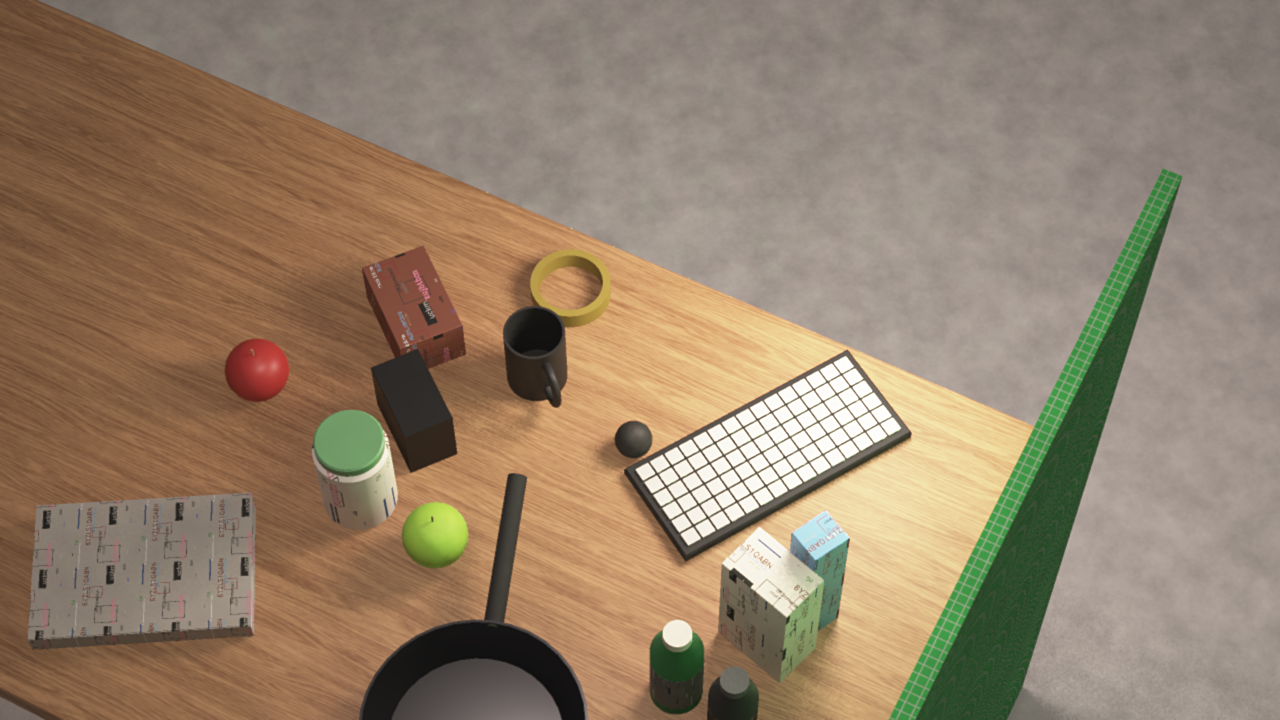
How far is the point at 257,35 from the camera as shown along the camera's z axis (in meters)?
3.981

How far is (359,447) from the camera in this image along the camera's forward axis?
8.738ft

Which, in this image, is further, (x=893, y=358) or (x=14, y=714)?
(x=893, y=358)

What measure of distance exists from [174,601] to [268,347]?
12.30 inches

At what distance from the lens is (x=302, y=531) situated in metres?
2.764

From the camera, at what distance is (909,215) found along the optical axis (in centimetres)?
379.6

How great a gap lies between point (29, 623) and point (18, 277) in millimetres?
467

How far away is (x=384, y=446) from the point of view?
2673mm

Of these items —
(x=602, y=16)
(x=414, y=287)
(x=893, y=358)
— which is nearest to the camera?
(x=414, y=287)

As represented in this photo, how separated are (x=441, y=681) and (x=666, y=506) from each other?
0.316m

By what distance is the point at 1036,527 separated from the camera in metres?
2.464

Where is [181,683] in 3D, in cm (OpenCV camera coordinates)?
(-49.1, 34.6, 266.9)

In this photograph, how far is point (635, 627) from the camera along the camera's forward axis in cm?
270.1

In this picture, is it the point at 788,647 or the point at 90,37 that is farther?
the point at 90,37

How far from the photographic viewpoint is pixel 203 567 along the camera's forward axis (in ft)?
8.900

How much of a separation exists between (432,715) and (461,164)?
4.537ft

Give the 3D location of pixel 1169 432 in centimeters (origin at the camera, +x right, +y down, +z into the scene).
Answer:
(76.4, 10.5, 359.7)
